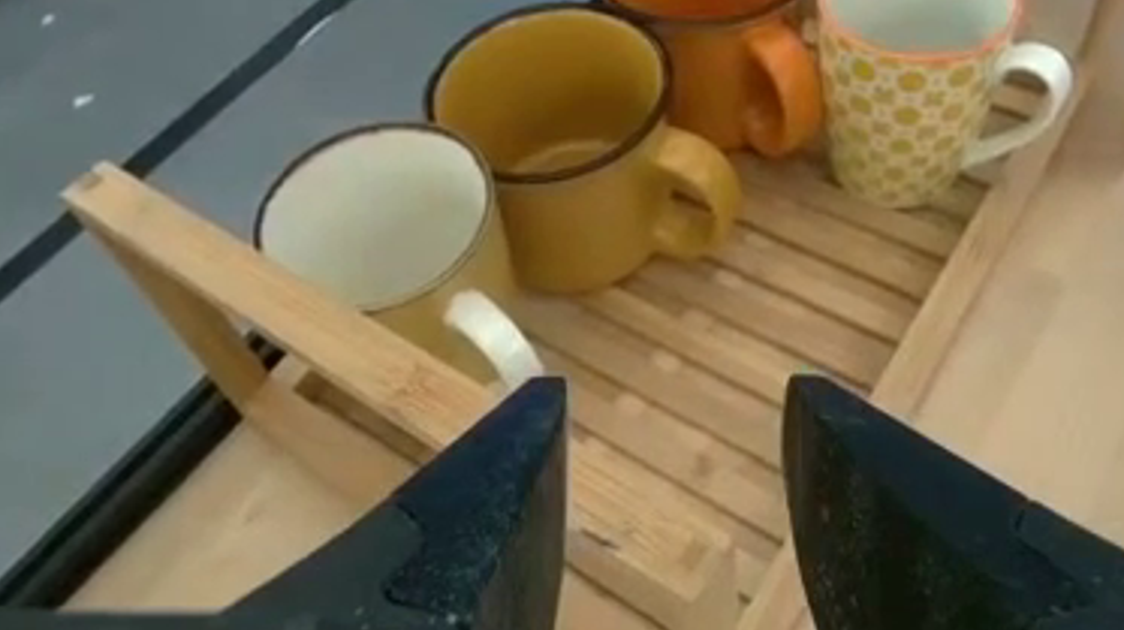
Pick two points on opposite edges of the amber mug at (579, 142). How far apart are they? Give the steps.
Physical span: about 13.3 cm
Opposite edges: (510, 17), (645, 260)
Span in the image = sqrt((645 - 510)^2 + (260 - 17)^2) = 278 px
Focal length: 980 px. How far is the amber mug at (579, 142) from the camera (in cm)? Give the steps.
Depth = focal length * physical span / span in the image = 980 * 13.3 / 278 = 46.9 cm
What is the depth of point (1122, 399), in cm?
41.6
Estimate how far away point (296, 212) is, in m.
0.382
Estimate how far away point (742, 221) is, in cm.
49.9
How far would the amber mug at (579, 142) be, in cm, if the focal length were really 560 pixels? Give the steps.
Depth = focal length * physical span / span in the image = 560 * 13.3 / 278 = 26.8 cm
